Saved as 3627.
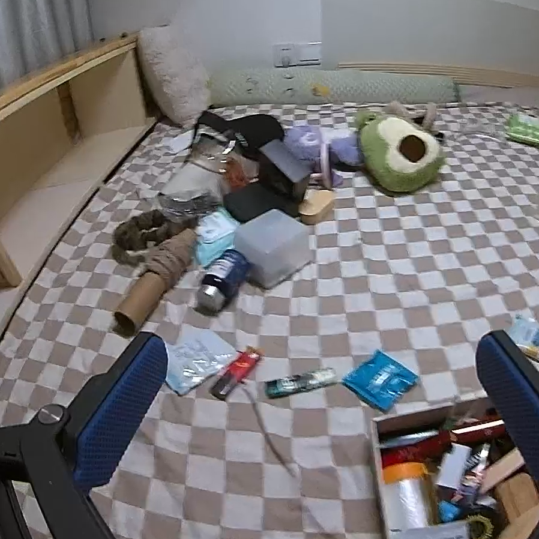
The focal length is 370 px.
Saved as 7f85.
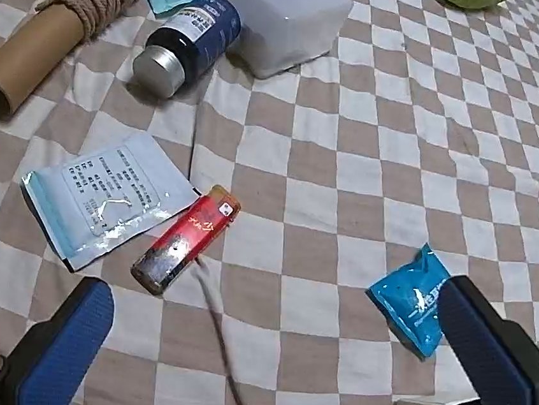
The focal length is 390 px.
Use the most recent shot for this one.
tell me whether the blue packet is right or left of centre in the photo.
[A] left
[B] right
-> B
